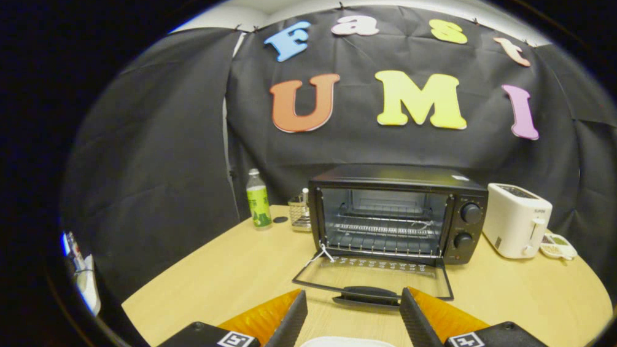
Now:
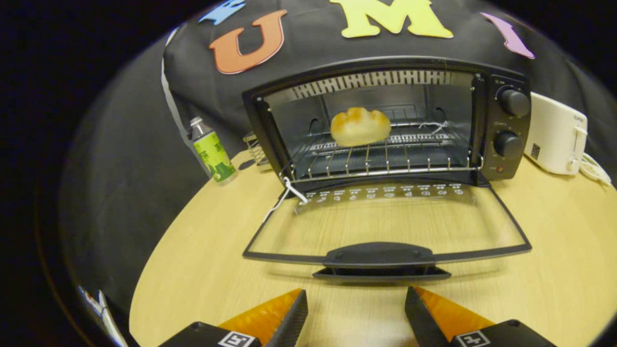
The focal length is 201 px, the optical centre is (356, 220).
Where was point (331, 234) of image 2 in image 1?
[341, 284]
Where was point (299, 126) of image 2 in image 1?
[333, 208]
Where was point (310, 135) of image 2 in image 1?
[338, 215]
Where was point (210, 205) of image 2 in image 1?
[247, 243]
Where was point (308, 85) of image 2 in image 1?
[350, 191]
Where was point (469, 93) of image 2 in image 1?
[444, 207]
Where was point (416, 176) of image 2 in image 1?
[399, 258]
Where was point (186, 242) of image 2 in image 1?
[224, 264]
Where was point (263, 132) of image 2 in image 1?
[314, 212]
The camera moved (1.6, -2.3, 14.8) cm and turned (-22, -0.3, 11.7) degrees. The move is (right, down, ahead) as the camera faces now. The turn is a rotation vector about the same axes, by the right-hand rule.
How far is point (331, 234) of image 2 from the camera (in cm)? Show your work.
Match in image 1: (341, 284)
Lens distortion: too large to triangulate
Estimated depth ≈ 22.5 cm
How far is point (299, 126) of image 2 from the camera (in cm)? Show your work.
Match in image 1: (333, 208)
Lens distortion: too large to triangulate
Estimated depth ≈ 26.5 cm
